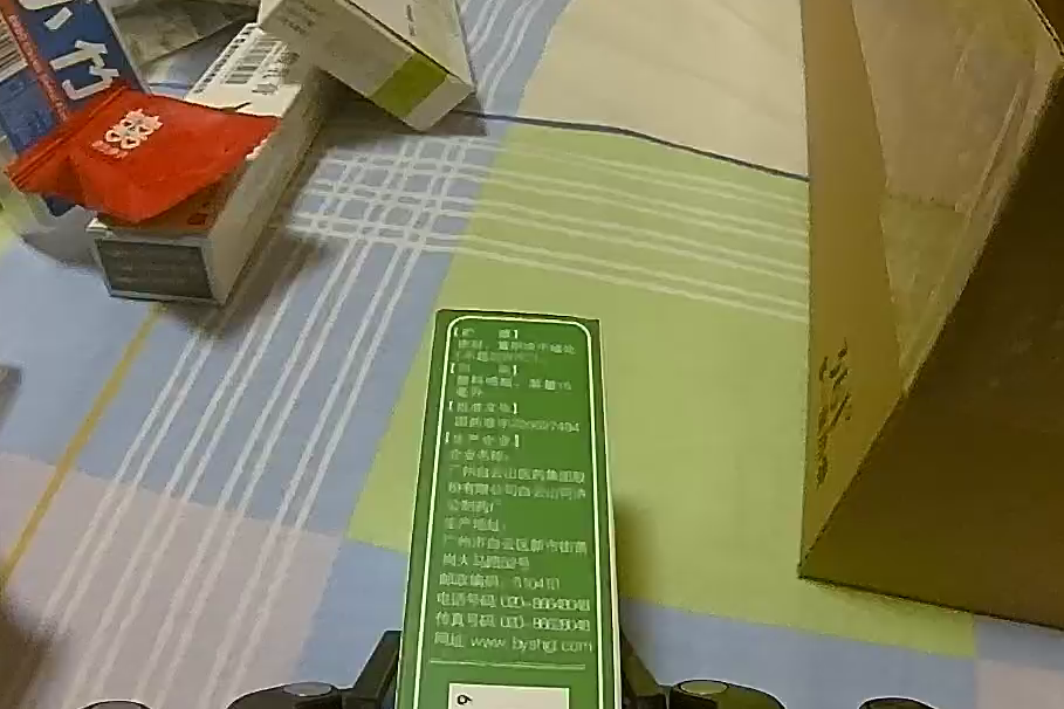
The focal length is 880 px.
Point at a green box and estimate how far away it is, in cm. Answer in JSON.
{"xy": [512, 552], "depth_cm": 11.0}
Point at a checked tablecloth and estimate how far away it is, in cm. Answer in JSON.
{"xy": [386, 214], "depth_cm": 25.5}
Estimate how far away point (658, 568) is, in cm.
18.8
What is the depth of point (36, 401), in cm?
20.7
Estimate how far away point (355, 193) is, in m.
0.26
